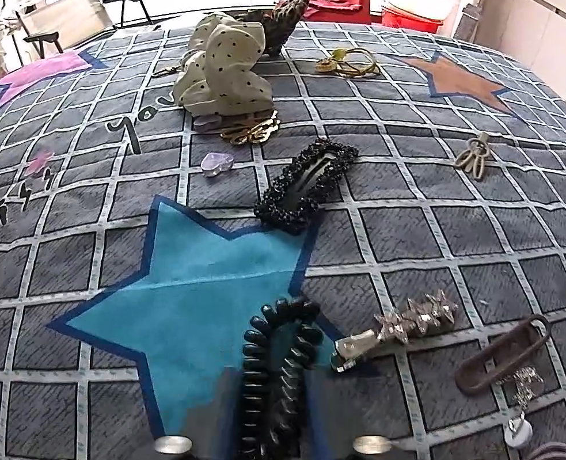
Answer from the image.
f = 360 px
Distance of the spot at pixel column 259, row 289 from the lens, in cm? 14.7cm.
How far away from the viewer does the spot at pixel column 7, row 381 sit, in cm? 11.1cm.
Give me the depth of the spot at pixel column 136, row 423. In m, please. 0.108m.
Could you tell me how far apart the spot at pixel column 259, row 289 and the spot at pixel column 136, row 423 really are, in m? 0.074m.
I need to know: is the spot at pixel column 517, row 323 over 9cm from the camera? Yes.
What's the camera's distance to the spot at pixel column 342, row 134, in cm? 22.6cm.
